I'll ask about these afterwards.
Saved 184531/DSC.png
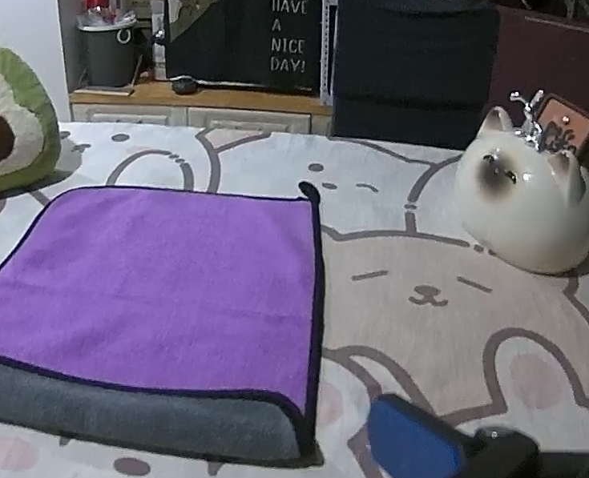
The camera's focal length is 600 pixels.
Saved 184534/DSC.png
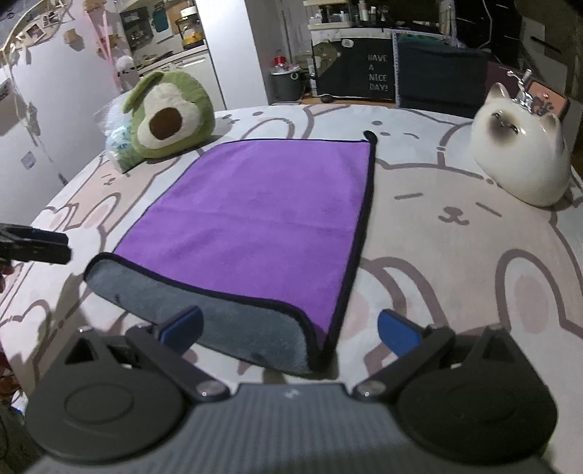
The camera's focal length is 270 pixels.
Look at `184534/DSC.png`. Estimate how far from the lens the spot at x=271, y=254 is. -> 25.4 cm
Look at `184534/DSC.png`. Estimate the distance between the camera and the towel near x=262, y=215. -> 29.4 cm
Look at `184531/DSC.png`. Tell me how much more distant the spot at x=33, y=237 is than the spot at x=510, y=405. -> 12.6 cm
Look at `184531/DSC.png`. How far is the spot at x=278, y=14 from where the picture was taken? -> 214.5 cm
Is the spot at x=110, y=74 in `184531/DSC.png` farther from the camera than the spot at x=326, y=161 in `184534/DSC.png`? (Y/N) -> Y
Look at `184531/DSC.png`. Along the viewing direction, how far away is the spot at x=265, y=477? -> 35.2 cm
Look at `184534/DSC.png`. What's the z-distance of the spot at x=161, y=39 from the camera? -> 210.4 cm
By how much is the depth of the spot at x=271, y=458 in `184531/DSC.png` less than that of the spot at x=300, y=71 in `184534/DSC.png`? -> 151.5 cm
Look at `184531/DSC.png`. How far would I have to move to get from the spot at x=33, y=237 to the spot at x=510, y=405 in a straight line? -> 45.4 cm
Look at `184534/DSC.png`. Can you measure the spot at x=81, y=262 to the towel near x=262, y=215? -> 28.1 cm
